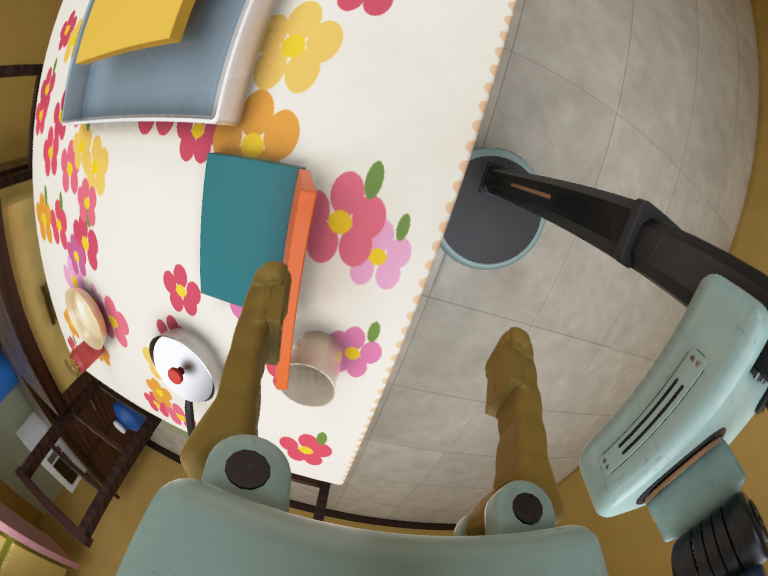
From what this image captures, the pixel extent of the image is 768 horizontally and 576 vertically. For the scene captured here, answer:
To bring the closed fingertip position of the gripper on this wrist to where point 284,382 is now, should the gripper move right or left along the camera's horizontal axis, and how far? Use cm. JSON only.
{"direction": "left", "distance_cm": 11.6}

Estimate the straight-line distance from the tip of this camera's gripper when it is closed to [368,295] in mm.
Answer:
290

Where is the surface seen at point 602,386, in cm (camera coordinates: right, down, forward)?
(145.0, 65.4, 147.5)

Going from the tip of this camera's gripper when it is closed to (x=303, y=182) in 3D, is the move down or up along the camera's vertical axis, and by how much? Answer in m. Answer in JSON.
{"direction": "up", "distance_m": 0.108}

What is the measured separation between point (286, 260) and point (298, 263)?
0.031m

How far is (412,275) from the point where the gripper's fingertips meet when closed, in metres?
0.275

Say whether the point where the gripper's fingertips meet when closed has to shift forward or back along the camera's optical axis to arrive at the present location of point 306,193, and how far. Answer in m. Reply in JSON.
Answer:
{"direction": "forward", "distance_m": 0.073}

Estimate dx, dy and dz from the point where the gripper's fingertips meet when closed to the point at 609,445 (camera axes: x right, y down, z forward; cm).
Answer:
(19.4, 12.4, 4.2)

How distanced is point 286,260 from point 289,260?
0.030 m

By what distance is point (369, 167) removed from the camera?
0.345 metres

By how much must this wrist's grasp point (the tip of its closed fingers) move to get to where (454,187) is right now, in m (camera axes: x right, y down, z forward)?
(0.084, -0.144, 0.215)

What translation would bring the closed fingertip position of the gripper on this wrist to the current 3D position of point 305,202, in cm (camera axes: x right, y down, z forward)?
(-6.6, -8.1, 7.7)

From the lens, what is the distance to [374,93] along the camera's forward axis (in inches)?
11.92

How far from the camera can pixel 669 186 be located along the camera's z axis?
91.2cm

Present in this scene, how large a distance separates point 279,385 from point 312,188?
0.696 ft

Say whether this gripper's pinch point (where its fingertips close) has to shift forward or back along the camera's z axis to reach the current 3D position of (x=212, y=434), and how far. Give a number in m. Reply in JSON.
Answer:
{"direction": "back", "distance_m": 0.084}

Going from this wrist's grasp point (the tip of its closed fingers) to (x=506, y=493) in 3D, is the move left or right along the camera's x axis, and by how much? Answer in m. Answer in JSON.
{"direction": "right", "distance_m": 0.024}

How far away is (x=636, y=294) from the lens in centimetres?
118.3

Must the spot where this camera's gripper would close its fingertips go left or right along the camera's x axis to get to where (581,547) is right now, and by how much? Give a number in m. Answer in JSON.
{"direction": "right", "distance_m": 0.032}

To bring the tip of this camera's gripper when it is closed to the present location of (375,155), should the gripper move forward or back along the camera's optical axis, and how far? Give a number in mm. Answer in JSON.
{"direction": "forward", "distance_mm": 203}
